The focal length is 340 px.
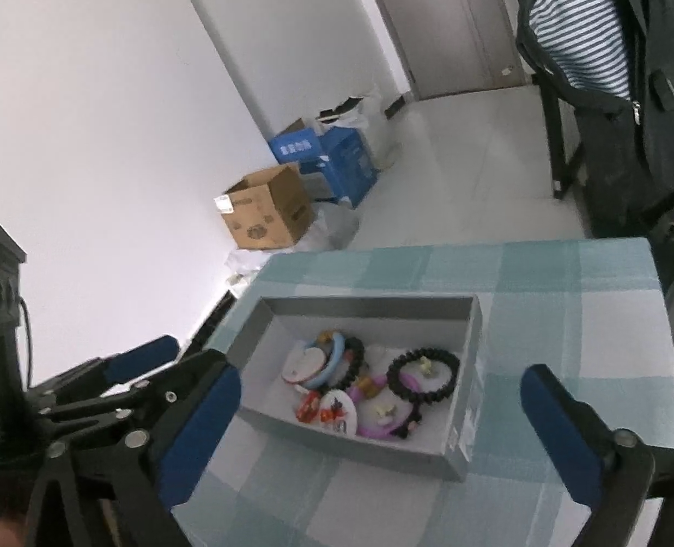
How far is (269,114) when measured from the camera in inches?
52.22

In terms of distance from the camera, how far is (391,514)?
0.536 ft

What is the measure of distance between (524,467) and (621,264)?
181 millimetres

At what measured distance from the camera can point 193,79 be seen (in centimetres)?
99.1

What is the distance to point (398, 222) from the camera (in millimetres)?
1157

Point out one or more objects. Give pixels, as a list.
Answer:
- purple band [378,431]
- black bead bracelet [421,374]

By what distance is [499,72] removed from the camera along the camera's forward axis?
1759mm

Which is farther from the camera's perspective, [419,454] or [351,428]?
[351,428]

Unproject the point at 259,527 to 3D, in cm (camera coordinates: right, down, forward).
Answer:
(-6.3, 18.2, 18.7)

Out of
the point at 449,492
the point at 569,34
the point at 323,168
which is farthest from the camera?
the point at 323,168

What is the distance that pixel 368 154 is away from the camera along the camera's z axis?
4.560 feet

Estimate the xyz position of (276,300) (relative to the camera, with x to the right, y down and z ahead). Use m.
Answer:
(-0.050, 0.022, 0.276)

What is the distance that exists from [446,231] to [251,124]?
0.859m

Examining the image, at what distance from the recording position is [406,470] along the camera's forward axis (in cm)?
17.1

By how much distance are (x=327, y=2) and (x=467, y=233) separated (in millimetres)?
1645

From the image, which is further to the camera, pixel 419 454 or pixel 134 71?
pixel 134 71

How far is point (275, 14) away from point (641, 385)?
5.899 feet

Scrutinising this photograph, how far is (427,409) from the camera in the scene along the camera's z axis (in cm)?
20.3
